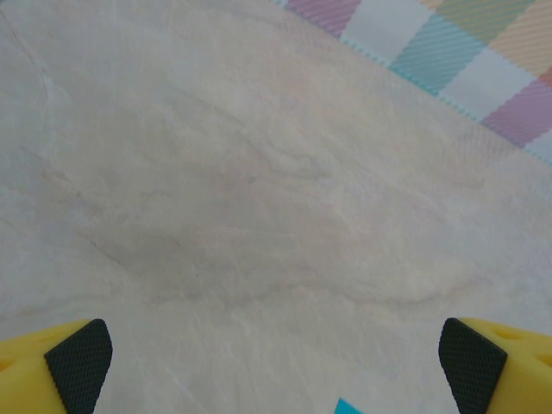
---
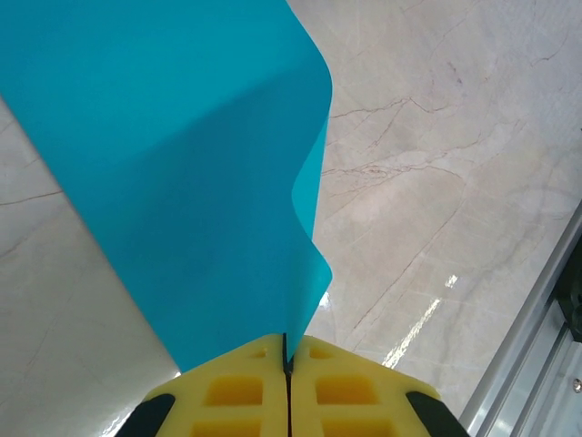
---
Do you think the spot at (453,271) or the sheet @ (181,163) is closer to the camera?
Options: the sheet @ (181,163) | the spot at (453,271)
the sheet @ (181,163)
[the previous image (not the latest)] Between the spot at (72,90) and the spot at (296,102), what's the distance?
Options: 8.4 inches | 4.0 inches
8.4 inches
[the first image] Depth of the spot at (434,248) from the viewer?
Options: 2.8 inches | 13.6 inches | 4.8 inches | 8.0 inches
13.6 inches
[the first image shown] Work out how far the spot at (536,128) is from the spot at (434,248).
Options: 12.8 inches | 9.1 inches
12.8 inches
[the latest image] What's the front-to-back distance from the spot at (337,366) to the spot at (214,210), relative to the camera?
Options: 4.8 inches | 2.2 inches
2.2 inches
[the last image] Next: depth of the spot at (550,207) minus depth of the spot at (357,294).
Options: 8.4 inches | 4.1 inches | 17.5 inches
4.1 inches
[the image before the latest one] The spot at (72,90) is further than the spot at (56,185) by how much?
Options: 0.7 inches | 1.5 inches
1.5 inches
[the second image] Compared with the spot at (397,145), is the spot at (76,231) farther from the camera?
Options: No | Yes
No
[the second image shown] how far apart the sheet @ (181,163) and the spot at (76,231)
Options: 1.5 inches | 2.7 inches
1.5 inches
